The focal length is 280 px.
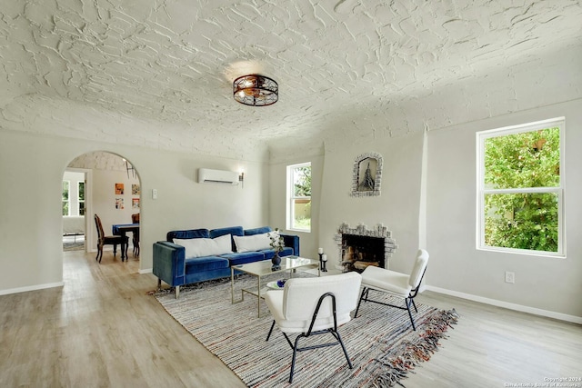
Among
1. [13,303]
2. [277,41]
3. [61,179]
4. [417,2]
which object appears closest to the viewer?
[417,2]

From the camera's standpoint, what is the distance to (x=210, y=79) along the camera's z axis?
3.10 m

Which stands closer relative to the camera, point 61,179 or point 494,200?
point 494,200

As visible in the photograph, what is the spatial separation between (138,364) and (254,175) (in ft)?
15.5

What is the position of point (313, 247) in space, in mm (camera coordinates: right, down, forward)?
(461, 1111, 5844)

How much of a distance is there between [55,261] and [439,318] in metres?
5.22

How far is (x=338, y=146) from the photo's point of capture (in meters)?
5.13

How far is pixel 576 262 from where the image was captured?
9.52ft

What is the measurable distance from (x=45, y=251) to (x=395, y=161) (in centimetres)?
536

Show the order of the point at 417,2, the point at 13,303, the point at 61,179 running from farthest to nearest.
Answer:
the point at 61,179 > the point at 13,303 > the point at 417,2

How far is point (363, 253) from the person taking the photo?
4945mm

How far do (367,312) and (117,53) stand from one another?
11.8 ft

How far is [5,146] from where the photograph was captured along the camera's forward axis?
12.5ft

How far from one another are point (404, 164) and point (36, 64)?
14.7 feet

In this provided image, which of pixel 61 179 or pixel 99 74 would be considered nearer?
pixel 99 74

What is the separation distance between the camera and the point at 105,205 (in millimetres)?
7430

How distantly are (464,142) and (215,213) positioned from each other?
4565 millimetres

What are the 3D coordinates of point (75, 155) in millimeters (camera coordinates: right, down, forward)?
(-3305, -587, 4336)

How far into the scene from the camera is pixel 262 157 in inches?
263

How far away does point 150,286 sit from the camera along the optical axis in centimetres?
418

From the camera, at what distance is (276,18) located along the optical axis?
2102 millimetres

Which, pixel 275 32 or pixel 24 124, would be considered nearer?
pixel 275 32

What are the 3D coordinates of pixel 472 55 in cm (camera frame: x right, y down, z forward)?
(172, -131, 268)
